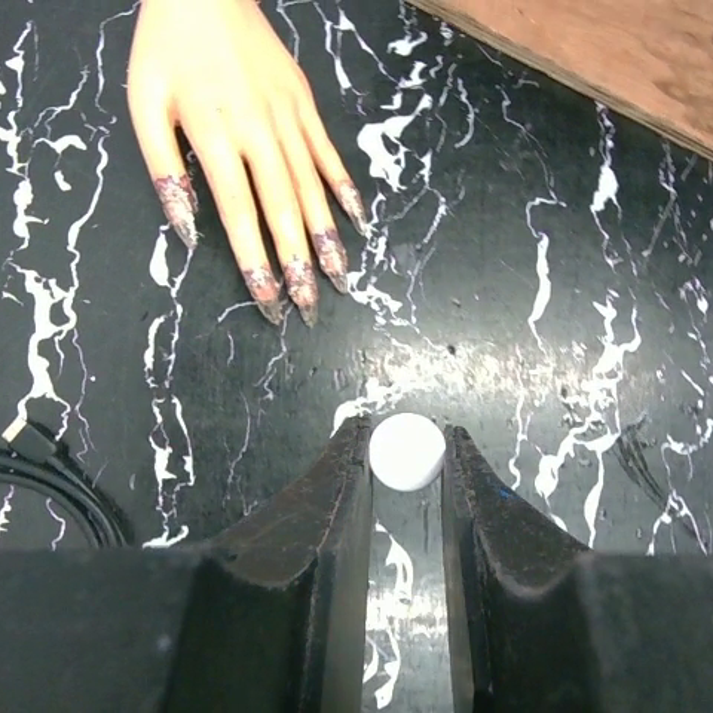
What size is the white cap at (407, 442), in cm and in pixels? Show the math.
True size: about 1.6 cm
Edges: (407, 413), (407, 490)
Size in the image = 490 - 413 = 77 px
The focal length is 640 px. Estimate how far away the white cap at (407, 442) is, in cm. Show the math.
Distance from the camera = focal length * true size / size in the image = 640 * 1.6 / 77 = 13.3 cm
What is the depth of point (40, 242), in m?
0.315
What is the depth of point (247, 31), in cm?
30.8
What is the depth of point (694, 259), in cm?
35.8
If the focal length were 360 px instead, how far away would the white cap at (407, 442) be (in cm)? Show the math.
Distance from the camera = focal length * true size / size in the image = 360 * 1.6 / 77 = 7.5 cm
